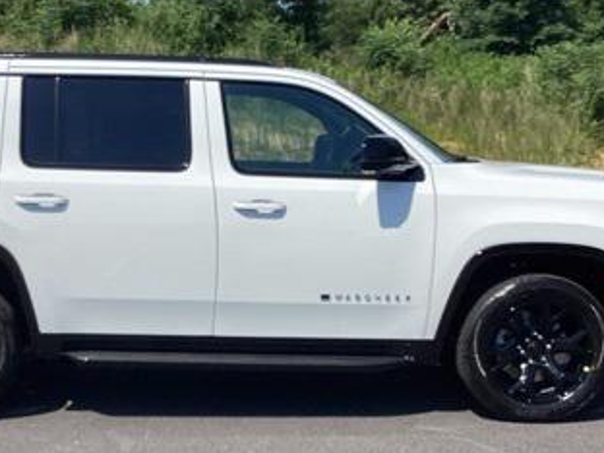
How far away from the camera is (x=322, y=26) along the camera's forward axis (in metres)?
36.4

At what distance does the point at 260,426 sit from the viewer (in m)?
5.97

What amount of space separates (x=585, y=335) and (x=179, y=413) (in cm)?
229

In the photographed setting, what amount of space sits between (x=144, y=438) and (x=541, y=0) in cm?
4384

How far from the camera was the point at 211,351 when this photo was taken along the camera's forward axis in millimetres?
5909

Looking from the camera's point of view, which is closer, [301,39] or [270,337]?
[270,337]

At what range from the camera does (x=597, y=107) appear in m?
21.8

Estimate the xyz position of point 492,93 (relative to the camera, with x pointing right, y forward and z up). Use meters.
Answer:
(3.80, 22.47, 2.65)

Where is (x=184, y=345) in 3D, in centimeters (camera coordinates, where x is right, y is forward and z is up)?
(-63, 590, -64)

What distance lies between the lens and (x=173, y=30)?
93.2ft

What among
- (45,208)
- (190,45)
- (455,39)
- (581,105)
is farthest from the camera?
(455,39)

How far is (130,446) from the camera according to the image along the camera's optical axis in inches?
219

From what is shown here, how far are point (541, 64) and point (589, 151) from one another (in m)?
4.12

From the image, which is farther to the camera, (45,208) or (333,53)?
(333,53)

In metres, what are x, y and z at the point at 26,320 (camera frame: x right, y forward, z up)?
(-1.50, 5.89, -0.51)

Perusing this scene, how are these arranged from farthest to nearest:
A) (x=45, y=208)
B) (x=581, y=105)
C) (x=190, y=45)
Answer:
(x=190, y=45), (x=581, y=105), (x=45, y=208)

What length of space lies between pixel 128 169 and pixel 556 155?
49.9 ft

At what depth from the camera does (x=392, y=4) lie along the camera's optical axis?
66499mm

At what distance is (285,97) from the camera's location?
6.14m

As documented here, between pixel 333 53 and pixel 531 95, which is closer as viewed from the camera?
pixel 531 95

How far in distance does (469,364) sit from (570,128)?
1559cm

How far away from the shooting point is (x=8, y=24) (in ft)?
96.9

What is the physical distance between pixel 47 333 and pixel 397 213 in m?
1.99
